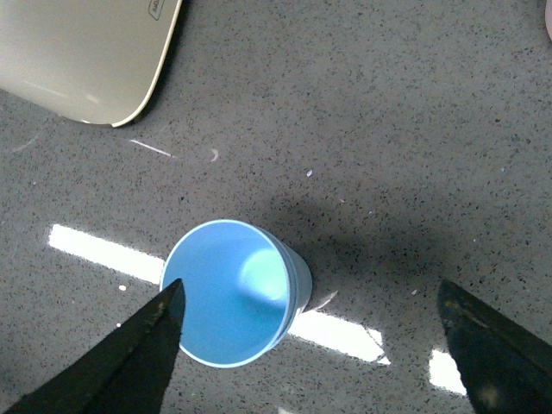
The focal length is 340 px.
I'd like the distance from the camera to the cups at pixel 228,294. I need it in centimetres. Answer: The estimated depth of the cups at pixel 228,294 from the camera is 24.6 cm.
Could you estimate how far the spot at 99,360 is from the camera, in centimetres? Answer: The spot at 99,360 has a depth from the camera of 6.7 cm.
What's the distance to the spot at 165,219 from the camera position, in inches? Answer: From the viewpoint of this photo, the spot at 165,219 is 12.2 in away.
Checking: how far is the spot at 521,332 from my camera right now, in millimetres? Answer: The estimated depth of the spot at 521,332 from the camera is 76 mm.
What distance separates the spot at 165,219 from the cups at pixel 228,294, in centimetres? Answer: The 3D distance between the spot at 165,219 and the cups at pixel 228,294 comes to 10.5 cm.
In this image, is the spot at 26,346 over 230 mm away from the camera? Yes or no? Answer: Yes
